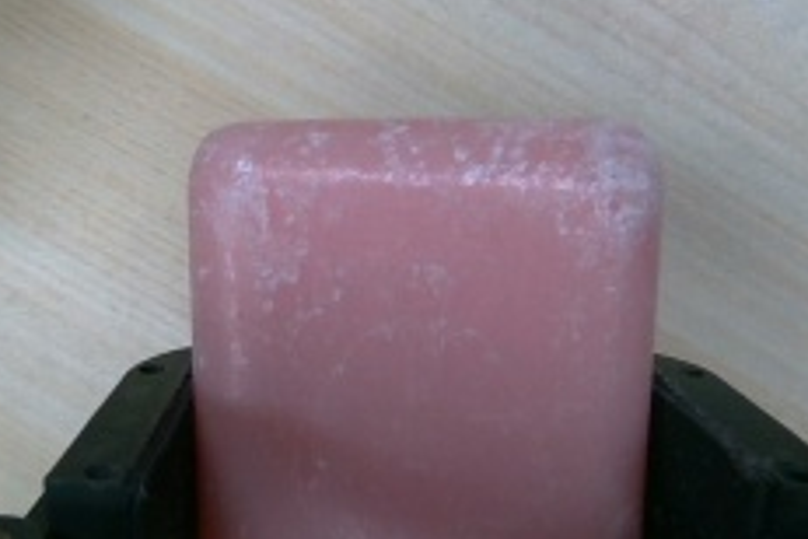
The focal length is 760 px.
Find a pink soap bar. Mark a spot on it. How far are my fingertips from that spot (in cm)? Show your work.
Where the fingertips would meet: pixel (408, 400), depth ~ 11.2 cm
Pink soap bar: pixel (424, 253), depth ~ 7.6 cm
Forward = object depth - fingertip depth = 7.6 - 11.2 = -3.6 cm
Right of the fingertips ~ -0.1 cm
Down from the fingertips ~ -1.7 cm
Straight-line distance = sqrt(forward**2 + right**2 + down**2) = sqrt((-3.6)**2 + (-0.1)**2 + (-1.7)**2) = 4.0 cm
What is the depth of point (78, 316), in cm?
15.7
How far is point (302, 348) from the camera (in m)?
0.079
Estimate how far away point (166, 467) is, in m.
0.076
